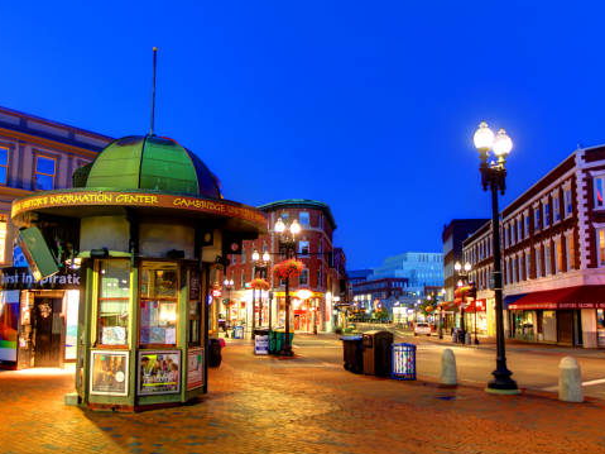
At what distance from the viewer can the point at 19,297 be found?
19.4m

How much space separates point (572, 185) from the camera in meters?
38.2

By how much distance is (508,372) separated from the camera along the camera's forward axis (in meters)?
15.0

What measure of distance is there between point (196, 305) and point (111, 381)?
224 centimetres

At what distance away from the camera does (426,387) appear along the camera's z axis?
626 inches

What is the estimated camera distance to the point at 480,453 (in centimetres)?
853

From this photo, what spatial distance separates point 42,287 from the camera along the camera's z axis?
19.2m

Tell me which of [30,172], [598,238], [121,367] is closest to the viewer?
[121,367]

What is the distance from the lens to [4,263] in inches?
1028

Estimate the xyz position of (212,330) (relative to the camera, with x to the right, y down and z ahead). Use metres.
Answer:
(-5.64, 6.50, 37.52)

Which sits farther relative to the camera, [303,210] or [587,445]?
[303,210]

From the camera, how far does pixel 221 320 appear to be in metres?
61.0

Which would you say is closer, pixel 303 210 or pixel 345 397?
pixel 345 397

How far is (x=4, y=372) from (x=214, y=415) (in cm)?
1076

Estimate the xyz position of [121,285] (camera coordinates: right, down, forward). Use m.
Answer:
(-3.52, 1.13, 11.56)

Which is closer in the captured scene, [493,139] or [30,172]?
[493,139]

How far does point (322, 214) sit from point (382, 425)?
60.5 m

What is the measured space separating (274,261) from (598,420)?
57.6 metres

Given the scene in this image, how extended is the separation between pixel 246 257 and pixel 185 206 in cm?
6078

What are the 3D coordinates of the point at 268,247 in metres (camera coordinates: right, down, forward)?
(-3.98, 2.34, 69.44)

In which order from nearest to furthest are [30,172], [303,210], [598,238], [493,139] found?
[493,139] → [30,172] → [598,238] → [303,210]

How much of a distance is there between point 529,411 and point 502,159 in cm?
677

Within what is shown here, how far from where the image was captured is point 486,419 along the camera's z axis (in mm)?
11239
